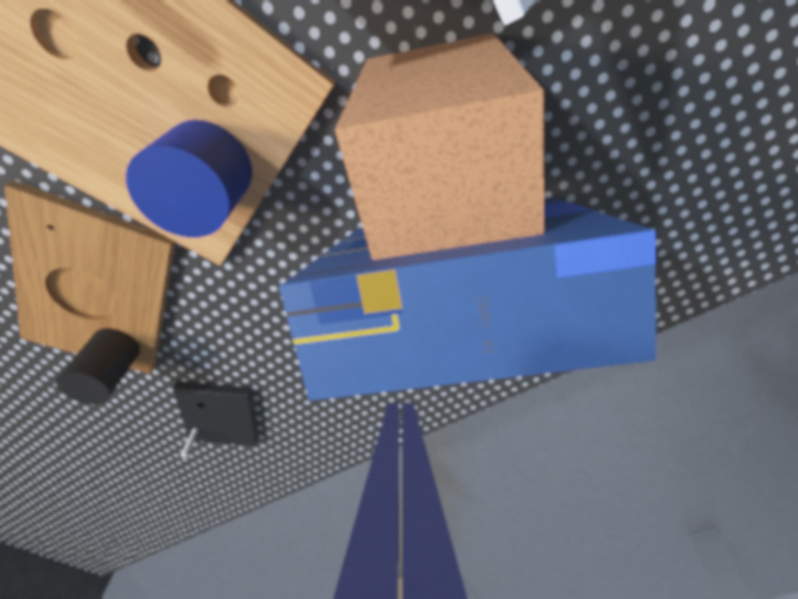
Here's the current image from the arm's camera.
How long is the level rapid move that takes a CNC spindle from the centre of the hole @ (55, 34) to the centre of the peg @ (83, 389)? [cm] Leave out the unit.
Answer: 22.8
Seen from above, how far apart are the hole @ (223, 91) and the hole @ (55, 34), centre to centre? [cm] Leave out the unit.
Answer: 8.3
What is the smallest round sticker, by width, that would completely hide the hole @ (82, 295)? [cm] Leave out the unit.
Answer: 5.0
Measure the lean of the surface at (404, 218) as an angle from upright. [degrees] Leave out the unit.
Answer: 90
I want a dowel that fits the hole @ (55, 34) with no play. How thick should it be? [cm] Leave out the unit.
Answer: 2.3
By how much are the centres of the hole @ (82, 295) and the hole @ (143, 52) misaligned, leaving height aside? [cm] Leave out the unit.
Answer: 19.4
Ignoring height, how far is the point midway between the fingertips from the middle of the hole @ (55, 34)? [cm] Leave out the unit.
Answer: 19.4
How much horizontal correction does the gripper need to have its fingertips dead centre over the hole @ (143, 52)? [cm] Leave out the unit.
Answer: 15.2
